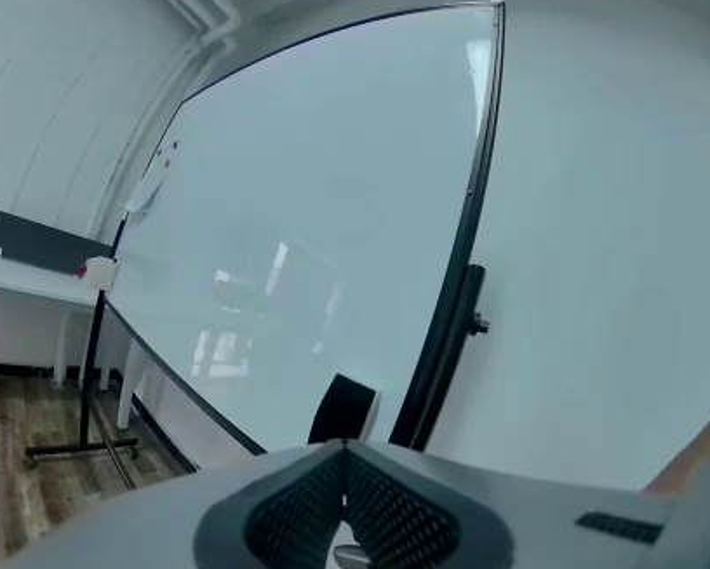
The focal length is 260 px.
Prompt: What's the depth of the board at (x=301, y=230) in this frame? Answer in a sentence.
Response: Along the camera's viewing axis, the board at (x=301, y=230) is 35.3 cm out.

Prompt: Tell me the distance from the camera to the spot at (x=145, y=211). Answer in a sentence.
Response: From where the picture was taken, the spot at (x=145, y=211) is about 68.0 cm away.

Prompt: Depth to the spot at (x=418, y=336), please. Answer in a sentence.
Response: The distance from the camera to the spot at (x=418, y=336) is 25.5 cm.

